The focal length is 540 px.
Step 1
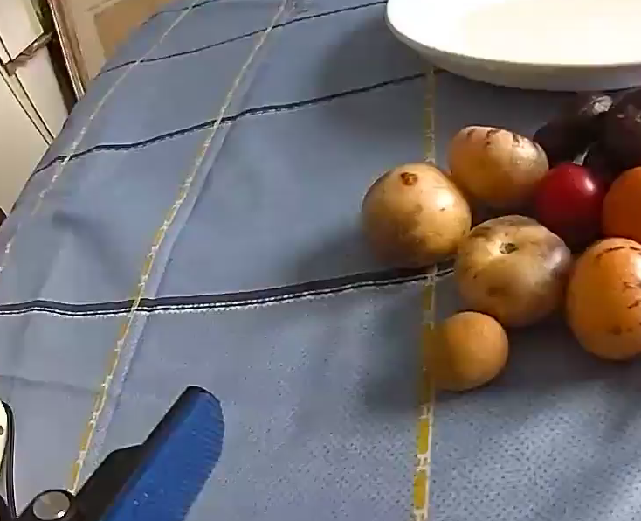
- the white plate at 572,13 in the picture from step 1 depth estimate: 326 millimetres
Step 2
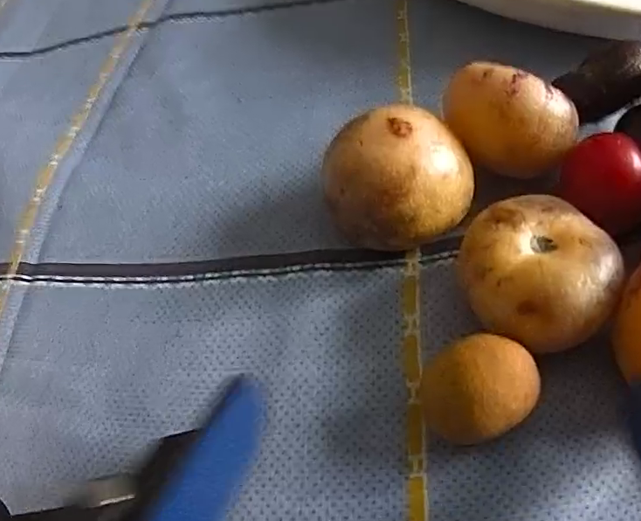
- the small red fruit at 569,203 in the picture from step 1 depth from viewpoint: 190 millimetres
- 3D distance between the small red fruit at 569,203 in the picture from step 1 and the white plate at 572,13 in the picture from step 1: 222 millimetres
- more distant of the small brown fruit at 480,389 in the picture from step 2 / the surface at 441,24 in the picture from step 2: The surface at 441,24 in the picture from step 2
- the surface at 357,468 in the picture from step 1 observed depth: 174 millimetres
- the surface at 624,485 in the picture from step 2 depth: 109 millimetres
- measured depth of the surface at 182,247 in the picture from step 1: 295 millimetres
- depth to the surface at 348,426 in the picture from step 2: 137 millimetres
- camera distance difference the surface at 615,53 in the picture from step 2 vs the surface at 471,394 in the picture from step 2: 41 millimetres
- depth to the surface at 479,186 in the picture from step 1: 212 millimetres
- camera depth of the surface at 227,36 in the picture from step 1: 517 millimetres
